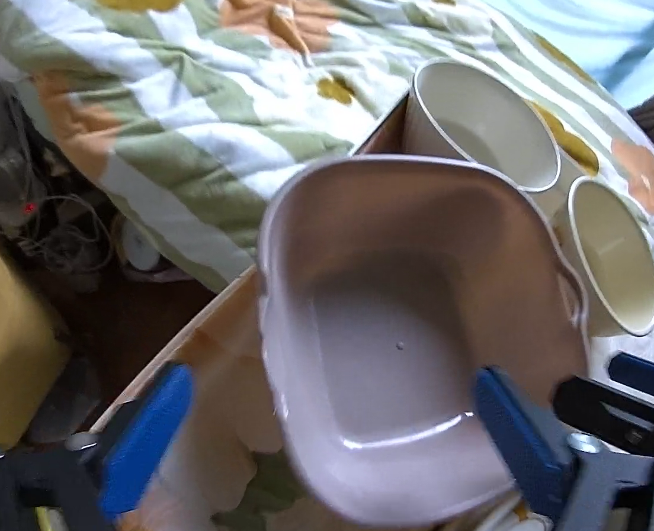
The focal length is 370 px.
Along the viewing direction, how far away is the surface at x=198, y=375? No need to be exact. -> 16 centimeters
Need depth of the surface at x=314, y=44 from the camera. No need to be exact. -> 58 centimeters
Please tell me the depth of the surface at x=537, y=496 as seen from the camera. No need to be exact. -> 6 centimeters
The surface at x=422, y=118 is how far from the camera? No need to be exact. -> 19 centimeters
Measure the straight-line distance from the surface at x=198, y=375 to the surface at x=422, y=118. No need to be exact. -> 18 centimeters
Please compare the surface at x=233, y=353 and the surface at x=525, y=454 and say which is nearer to the camera. -> The surface at x=525, y=454
